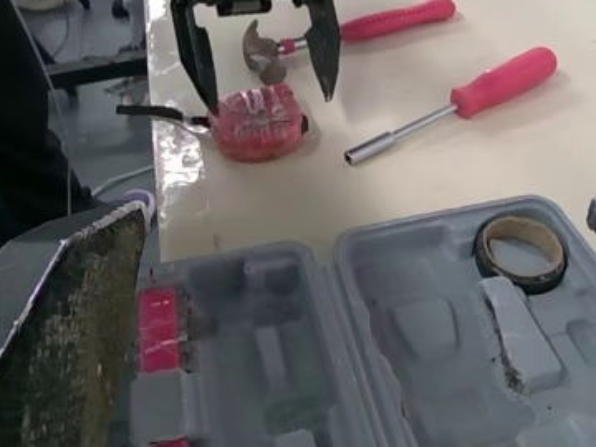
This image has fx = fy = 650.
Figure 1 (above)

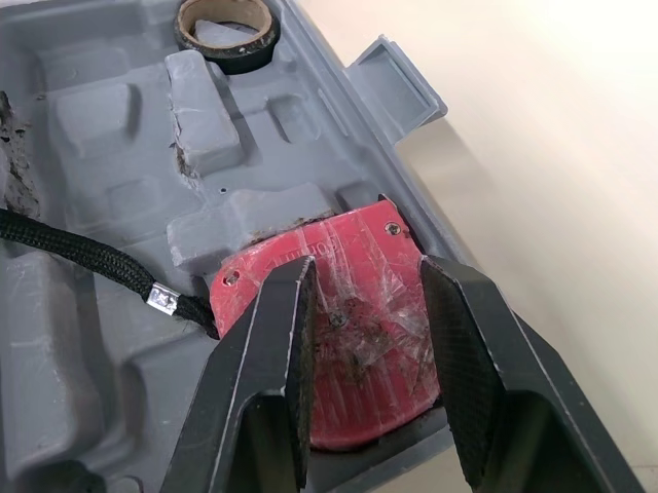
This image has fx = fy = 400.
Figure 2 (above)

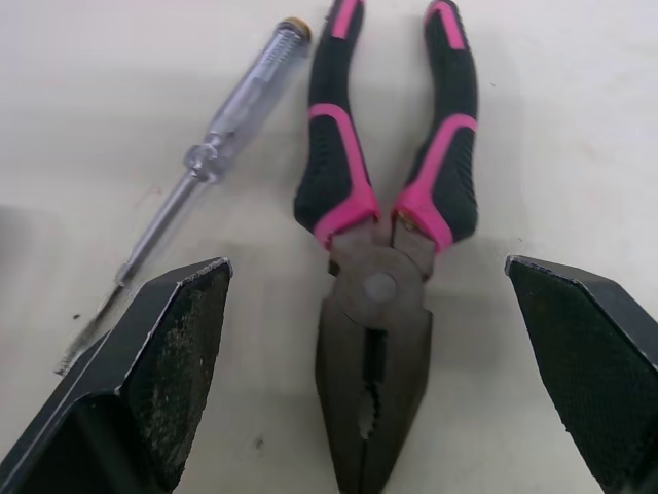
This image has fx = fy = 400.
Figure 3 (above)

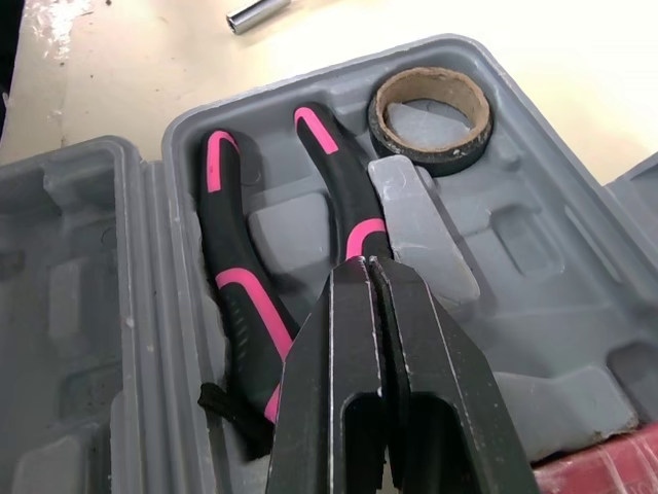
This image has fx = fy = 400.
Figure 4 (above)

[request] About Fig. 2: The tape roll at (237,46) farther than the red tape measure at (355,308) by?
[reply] I'd say 0.056 m.
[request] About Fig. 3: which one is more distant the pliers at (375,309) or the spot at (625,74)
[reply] I think the spot at (625,74).
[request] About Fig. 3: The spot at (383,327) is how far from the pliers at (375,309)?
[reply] Best guess: 0.004 m.
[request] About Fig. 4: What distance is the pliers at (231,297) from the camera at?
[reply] Maybe 0.103 m.
